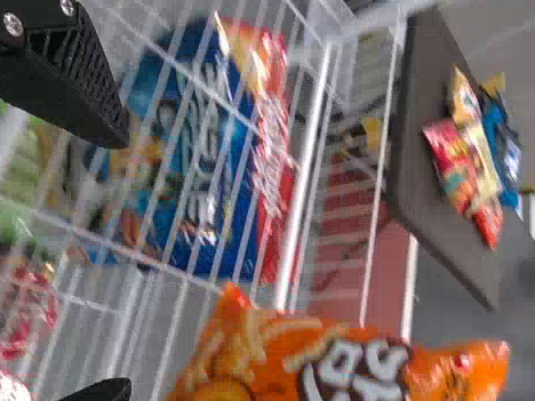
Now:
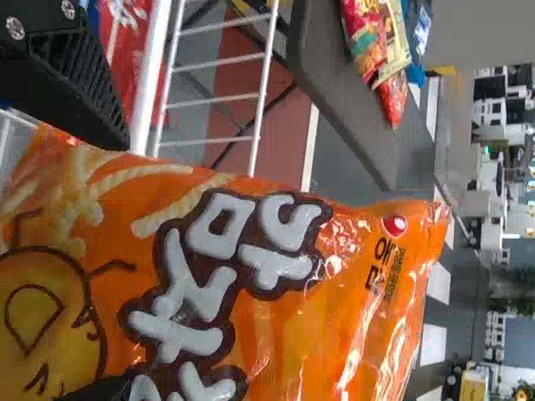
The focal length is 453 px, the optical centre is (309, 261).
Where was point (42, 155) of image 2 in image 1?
[227, 314]
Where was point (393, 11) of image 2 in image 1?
[481, 151]
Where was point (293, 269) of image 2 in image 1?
[388, 394]
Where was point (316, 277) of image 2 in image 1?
[403, 400]
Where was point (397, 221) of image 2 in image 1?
[463, 359]
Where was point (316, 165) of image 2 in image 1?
[418, 282]
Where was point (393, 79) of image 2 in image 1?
[487, 206]
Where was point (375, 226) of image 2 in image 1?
[445, 364]
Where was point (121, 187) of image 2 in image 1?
[277, 337]
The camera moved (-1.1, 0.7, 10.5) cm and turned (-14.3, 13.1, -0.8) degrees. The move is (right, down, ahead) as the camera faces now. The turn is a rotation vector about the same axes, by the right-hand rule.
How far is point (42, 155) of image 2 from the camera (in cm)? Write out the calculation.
Match in image 1: (227, 314)
Lens distortion: small
Corrected for the turn = (227, 314) rotated by (14.3, -13.1, 0.8) degrees = (112, 198)
Parallax in x = 112 - 42 = 70 px
Pixels from centre = 112 - 309 = -197 px
Depth = (focal length * move right - pixels from centre * move ahead) / parallax = (453 * (-1.1) - (-197) * 10.5) / 70 = (-498.3 - (-2068.5)) / 70 = 1570.2 / 70 = 22.4 cm
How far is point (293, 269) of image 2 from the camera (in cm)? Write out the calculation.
Match in image 1: (388, 394)
Lens distortion: small
Corrected for the turn = (388, 394) rotated by (14.3, -13.1, 0.8) degrees = (281, 276)
Parallax in x = 281 - 293 = -12 px
Pixels from centre = 281 - 309 = -28 px
Depth = (focal length * move right - pixels from centre * move ahead) / parallax = (453 * (-1.1) - (-28) * 10.5) / (-12) = (-498.3 - (-294)) / (-12) = -204.3 / (-12) = 17.0 cm
